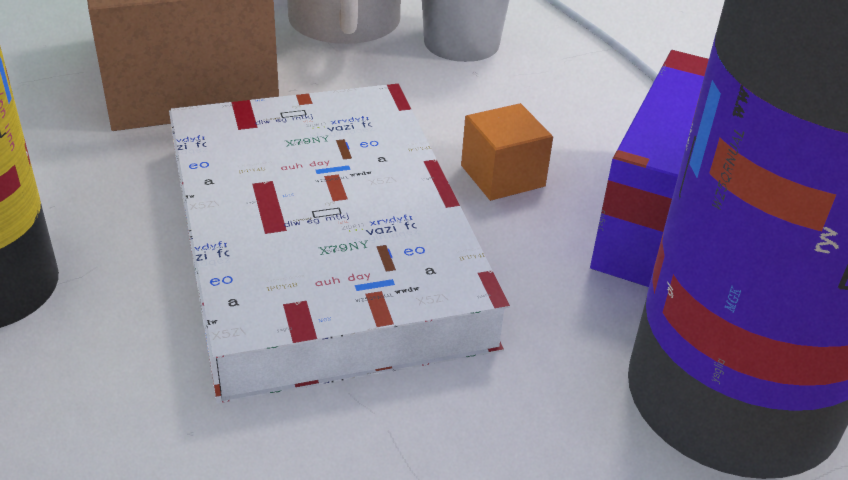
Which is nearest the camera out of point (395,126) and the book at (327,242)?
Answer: The book at (327,242).
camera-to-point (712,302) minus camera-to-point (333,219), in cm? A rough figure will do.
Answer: -10 cm.
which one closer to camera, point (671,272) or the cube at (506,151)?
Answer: Point (671,272).
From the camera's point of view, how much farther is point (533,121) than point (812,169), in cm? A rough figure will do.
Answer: 21 cm.
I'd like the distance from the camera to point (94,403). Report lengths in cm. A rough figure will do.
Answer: 39 cm.
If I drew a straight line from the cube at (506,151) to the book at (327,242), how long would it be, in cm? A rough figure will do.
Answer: 11 cm.
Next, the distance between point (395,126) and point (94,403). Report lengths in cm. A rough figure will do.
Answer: 20 cm.
